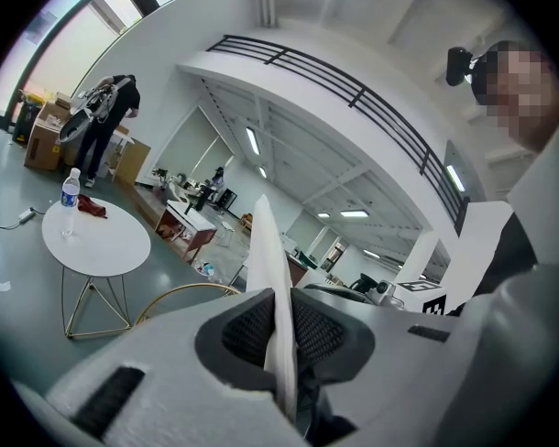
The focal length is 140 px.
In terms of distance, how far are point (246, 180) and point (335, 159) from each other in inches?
147.49

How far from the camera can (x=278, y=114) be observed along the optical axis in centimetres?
212.7

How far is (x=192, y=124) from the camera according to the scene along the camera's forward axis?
9.852ft

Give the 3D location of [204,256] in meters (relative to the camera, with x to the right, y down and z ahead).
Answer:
(-1.455, 0.640, 2.477)

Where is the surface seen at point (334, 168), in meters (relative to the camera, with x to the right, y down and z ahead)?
(1.165, -1.145, 2.675)

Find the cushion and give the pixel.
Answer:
(269, 264)

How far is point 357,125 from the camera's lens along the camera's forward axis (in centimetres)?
135.9

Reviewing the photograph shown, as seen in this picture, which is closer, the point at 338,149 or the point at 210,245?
the point at 338,149

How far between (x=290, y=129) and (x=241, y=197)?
349.3 centimetres

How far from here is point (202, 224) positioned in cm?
166.6

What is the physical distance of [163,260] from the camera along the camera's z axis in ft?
4.066

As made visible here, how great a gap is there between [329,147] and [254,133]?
168.8cm

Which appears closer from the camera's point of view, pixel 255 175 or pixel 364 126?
pixel 364 126

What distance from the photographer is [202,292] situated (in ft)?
4.178

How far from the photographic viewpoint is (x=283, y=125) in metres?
2.347

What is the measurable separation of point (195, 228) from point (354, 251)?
550.9 centimetres

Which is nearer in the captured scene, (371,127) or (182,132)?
(371,127)

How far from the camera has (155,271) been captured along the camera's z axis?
1.044 metres
